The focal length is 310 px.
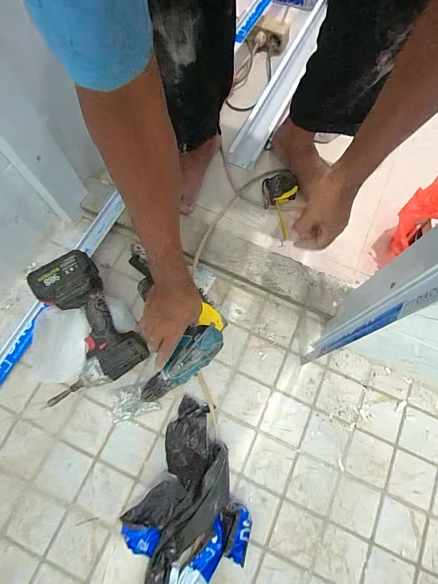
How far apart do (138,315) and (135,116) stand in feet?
1.323

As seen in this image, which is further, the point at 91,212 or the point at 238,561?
the point at 91,212

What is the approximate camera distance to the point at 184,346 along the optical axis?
546 mm

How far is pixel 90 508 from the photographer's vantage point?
21.41 inches

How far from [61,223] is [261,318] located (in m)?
0.504

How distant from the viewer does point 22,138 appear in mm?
509

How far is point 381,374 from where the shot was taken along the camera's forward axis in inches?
24.91

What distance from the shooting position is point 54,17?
0.249m

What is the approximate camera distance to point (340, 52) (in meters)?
0.517

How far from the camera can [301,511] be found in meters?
0.551

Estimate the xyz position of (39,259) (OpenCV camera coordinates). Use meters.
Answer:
(-0.397, -0.072, 0.687)

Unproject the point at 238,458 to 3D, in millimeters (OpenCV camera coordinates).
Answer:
(37, 308, 574)

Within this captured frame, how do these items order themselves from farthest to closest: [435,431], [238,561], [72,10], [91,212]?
[91,212] → [435,431] → [238,561] → [72,10]

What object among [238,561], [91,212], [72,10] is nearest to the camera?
[72,10]

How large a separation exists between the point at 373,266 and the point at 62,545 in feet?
2.684

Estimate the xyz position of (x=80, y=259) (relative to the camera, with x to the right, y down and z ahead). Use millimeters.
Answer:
(-265, -63, 592)

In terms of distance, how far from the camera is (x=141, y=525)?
20.10 inches

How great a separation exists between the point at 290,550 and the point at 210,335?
0.395 meters

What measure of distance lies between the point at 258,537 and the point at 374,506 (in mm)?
215

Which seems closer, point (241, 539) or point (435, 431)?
point (241, 539)

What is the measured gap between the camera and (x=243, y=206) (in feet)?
2.513

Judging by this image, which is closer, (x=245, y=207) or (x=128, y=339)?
(x=128, y=339)

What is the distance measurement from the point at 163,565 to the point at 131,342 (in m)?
0.362
